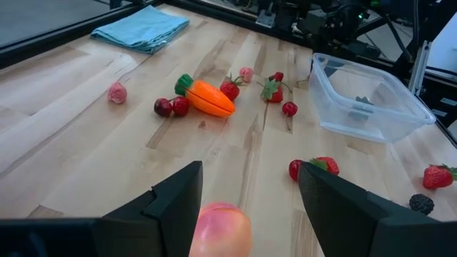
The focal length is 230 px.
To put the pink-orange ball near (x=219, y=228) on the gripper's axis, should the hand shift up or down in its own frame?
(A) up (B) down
(B) down
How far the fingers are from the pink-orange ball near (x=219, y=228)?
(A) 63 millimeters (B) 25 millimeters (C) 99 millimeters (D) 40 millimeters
(C) 99 millimeters
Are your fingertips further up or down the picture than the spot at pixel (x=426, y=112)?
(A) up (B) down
(B) down
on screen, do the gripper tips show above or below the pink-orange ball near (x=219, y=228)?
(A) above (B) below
(A) above
